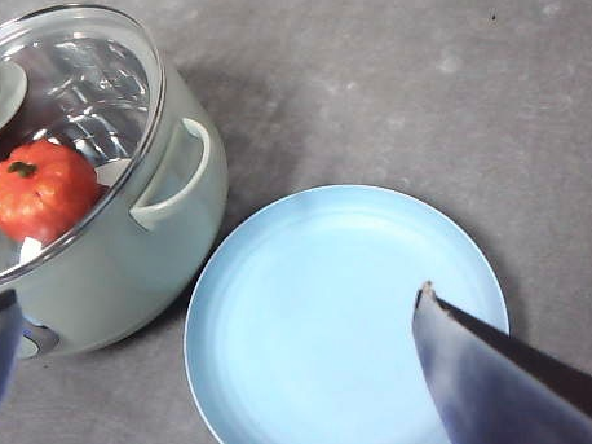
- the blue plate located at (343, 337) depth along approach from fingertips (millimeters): 200
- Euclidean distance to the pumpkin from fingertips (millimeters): 298
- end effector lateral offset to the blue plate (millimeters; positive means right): 81
